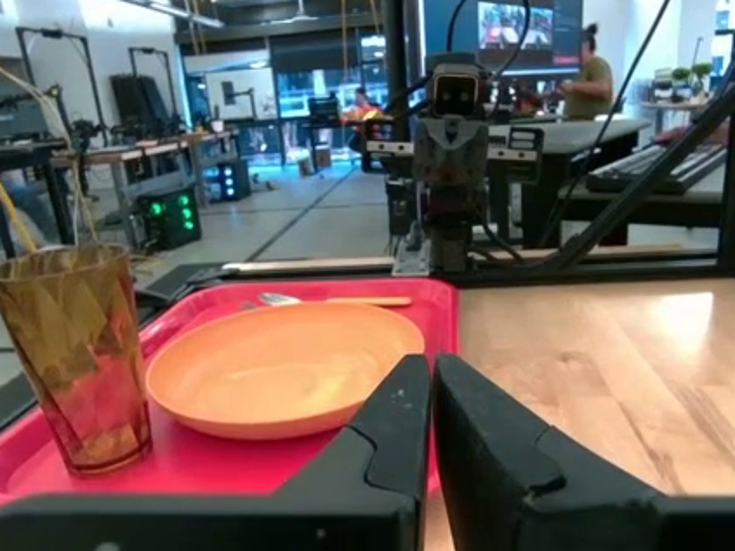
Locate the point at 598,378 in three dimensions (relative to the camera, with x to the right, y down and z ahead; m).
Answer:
(0.202, 0.090, 0.483)

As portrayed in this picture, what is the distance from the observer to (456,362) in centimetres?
10.3

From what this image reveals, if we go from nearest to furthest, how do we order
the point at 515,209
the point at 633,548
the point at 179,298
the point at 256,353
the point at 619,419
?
1. the point at 633,548
2. the point at 619,419
3. the point at 256,353
4. the point at 179,298
5. the point at 515,209

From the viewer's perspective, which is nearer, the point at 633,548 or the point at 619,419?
the point at 633,548

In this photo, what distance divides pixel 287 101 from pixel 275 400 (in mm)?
5747

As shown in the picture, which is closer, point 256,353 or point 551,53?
point 256,353

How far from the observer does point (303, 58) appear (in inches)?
226.38

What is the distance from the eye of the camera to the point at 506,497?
0.07 m

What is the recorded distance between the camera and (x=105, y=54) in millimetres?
5573

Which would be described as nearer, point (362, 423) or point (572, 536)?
point (572, 536)

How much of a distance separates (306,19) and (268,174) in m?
1.60

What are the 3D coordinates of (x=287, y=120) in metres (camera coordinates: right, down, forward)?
(-0.812, -1.578, 5.810)

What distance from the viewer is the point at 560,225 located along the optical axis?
3.369 feet

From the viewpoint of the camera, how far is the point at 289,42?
225.23 inches

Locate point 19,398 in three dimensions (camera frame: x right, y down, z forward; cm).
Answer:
(-145.3, 51.7, 235.8)

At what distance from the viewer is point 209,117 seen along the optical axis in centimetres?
576.7

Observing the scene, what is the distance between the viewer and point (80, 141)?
458.4 cm

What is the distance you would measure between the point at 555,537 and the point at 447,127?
53.1 cm

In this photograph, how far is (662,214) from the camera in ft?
3.03

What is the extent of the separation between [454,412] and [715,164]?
1.00 m

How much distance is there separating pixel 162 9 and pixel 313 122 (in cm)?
186.2

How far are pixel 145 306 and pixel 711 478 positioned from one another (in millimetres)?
633

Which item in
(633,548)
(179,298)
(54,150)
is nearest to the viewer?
(633,548)
